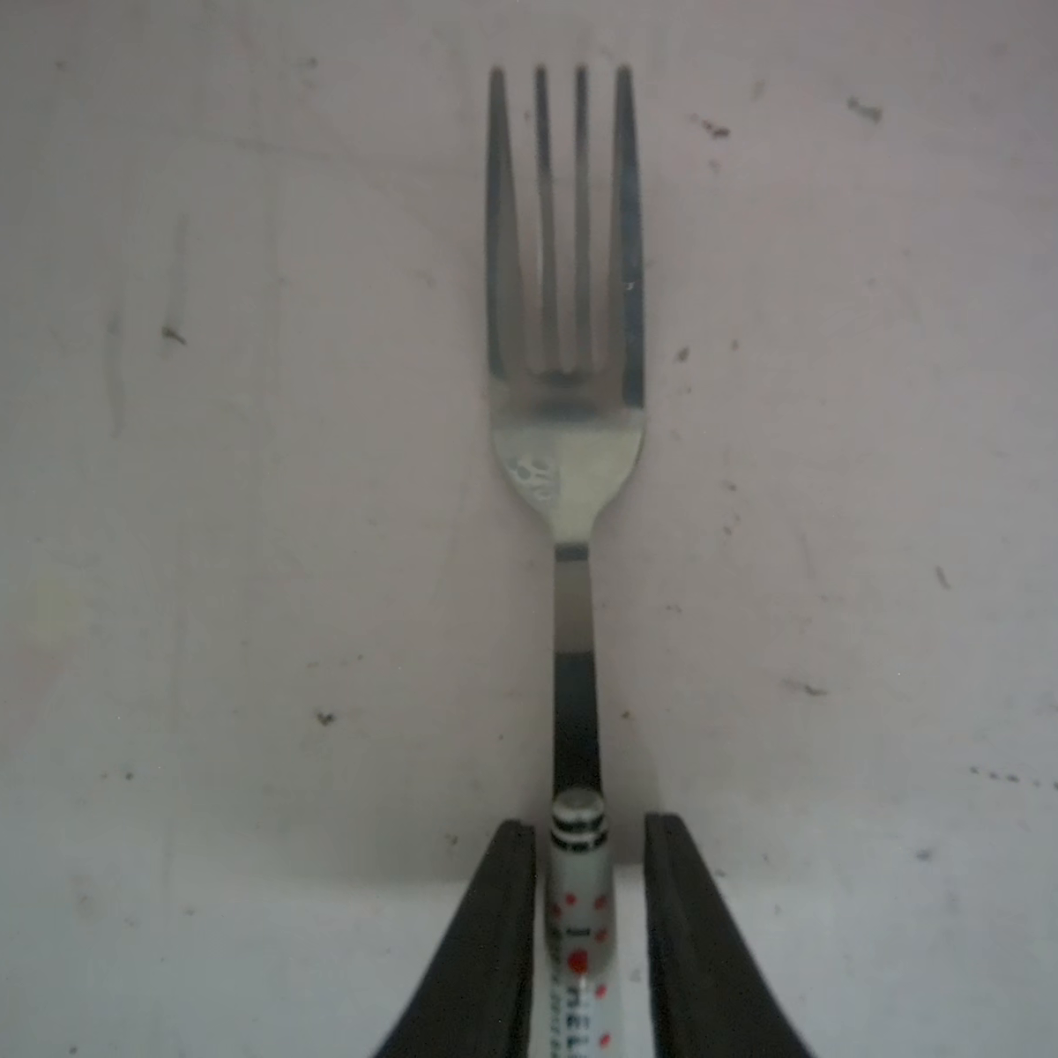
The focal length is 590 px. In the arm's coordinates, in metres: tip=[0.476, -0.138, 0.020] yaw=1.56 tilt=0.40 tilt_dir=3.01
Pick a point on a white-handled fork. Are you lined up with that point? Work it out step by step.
White-handled fork: pixel (569, 513)
Spot straight below the gripper: (593, 853)
Error right in the picture ≈ -0.004 m
Error up in the picture ≈ 0.051 m
Picture right, in the arm's axes = (cos(yaw), sin(yaw)) = (cos(1.56), sin(1.56)) = (0.011, 1.000)
Picture up, in the arm's axes = (-sin(yaw), cos(yaw)) = (-1.000, 0.011)
Move = error right · picture right + error up · picture up = -0.004 · (0.011, 1.000) + 0.051 · (-1.000, 0.011) = (-0.051, -0.003) m
New position = tip + move = (0.476, -0.138) + (-0.051, -0.003) = (0.425, -0.141) m
Distance to move = √((-0.051)² + (-0.003)²) = 0.051 m
Lined up (within 0.02 m)? 0.051 ≥ 0.02, so no
